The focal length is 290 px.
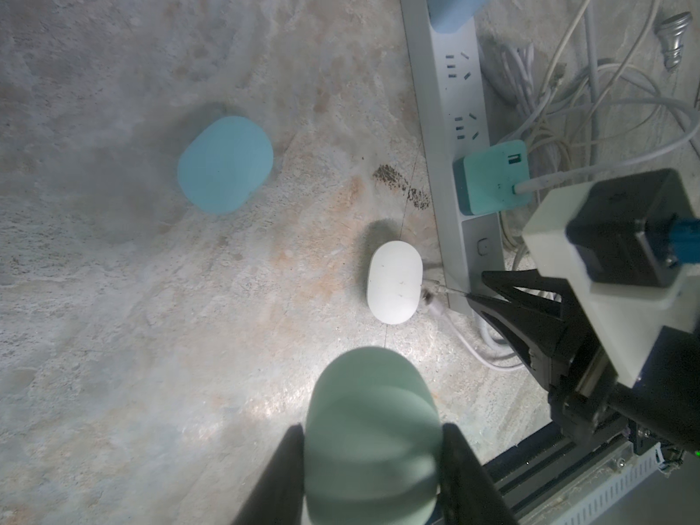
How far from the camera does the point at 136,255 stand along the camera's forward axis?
194 millimetres

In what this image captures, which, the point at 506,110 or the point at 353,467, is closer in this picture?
the point at 353,467

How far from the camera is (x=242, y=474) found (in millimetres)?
220

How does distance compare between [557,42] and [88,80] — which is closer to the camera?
[88,80]

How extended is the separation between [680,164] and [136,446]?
2.170 ft

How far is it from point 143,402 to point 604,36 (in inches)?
21.20

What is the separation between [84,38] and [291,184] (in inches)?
5.30

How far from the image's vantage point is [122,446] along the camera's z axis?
0.20 metres

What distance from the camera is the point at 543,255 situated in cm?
12.1

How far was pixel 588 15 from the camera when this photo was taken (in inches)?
11.84

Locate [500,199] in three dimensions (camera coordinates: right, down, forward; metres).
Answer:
(0.102, -0.039, 0.192)

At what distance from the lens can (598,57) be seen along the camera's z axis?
12.32 inches

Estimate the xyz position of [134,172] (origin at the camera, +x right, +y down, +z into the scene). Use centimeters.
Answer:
(-13.2, -5.2, 19.1)

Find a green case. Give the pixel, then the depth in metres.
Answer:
[370,458], 0.077 metres

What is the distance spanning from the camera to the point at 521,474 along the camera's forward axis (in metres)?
0.31

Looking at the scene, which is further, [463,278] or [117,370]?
[463,278]

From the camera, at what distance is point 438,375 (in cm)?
26.9

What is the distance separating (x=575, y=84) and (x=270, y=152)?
1.097 feet
